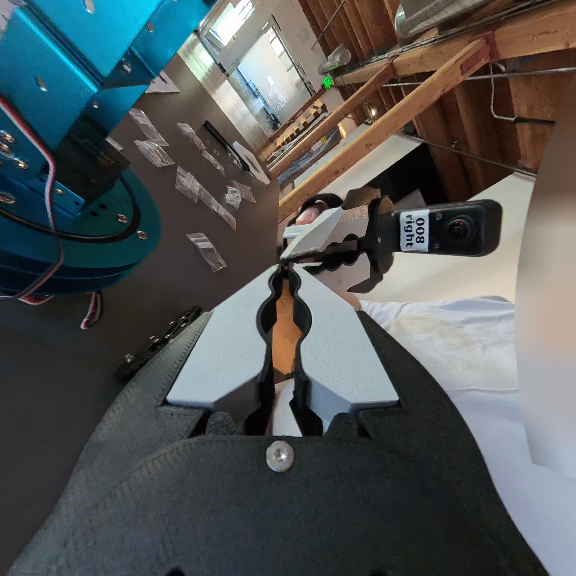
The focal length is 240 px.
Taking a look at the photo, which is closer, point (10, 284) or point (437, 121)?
point (10, 284)

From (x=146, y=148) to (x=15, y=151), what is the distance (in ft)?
0.982

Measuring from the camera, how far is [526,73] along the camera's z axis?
197.7 cm

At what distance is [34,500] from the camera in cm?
11.9

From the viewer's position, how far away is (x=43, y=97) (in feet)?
0.298

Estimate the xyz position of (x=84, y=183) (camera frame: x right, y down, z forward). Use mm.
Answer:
(-101, -52, 119)

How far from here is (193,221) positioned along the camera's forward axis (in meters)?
0.357

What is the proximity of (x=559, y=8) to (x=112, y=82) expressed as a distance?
2.842 m

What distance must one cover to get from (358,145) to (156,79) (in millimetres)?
2528

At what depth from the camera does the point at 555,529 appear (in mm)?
163

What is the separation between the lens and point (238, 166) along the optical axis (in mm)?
667

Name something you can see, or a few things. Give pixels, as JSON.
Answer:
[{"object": "black bracket", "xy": [165, 336]}]

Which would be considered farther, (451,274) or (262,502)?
(451,274)

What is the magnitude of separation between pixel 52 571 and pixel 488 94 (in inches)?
191.79

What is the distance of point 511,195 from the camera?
2.773 m

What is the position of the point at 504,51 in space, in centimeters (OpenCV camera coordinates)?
(178.4, -195.5, 199.4)

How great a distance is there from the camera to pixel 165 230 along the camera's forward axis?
0.297m

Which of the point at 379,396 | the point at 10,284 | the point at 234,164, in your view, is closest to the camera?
the point at 379,396
